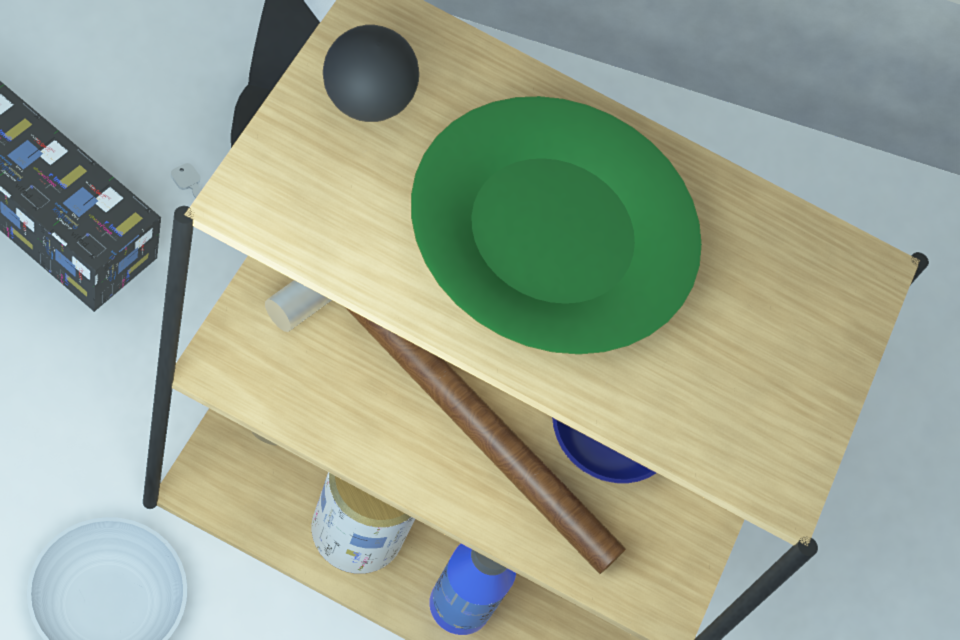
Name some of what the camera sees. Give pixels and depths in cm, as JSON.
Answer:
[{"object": "plate", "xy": [556, 225], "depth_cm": 100.3}, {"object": "hammer", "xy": [474, 426], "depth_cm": 115.1}]

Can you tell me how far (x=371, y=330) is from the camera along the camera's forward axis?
3.857 ft

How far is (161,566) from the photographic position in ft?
4.240

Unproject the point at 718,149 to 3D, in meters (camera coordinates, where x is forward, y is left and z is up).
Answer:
(1.618, -0.228, 0.163)

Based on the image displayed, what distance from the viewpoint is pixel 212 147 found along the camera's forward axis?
1.498 metres

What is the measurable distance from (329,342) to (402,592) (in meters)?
0.254

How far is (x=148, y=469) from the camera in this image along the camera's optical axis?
126.4cm

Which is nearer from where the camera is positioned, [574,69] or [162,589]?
[162,589]

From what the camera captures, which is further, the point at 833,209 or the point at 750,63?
the point at 750,63

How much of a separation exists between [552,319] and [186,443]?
487 millimetres

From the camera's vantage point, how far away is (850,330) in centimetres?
101.8

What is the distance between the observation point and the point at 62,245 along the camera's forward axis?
4.422ft

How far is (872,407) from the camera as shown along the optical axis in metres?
1.518

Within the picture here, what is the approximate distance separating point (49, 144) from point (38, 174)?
0.030m

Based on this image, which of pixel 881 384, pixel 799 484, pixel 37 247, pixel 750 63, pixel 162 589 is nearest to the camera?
pixel 799 484

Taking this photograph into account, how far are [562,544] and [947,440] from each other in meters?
0.521

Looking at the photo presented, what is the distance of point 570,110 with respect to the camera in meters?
1.033

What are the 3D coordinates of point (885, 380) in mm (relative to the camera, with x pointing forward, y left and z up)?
(1534, -367, -55)
